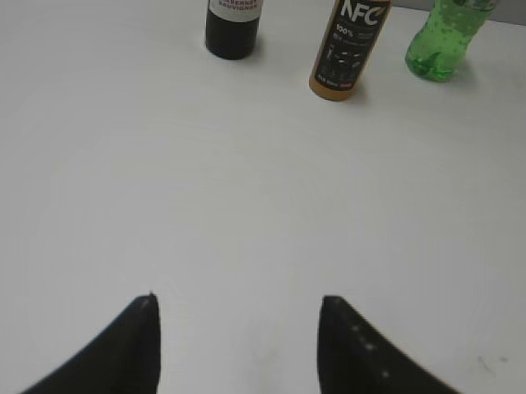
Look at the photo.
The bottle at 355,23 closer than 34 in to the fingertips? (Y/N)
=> Y
